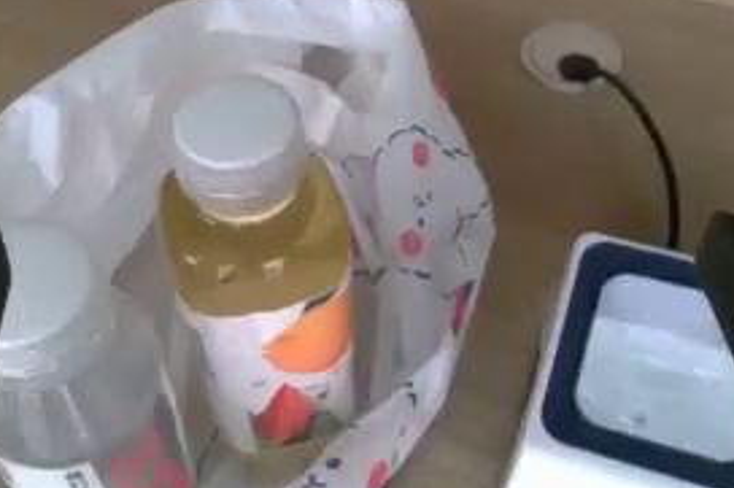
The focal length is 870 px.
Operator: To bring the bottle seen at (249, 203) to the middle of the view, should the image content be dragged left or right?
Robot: Right
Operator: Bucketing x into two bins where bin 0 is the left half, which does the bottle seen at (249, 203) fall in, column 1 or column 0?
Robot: Column 0
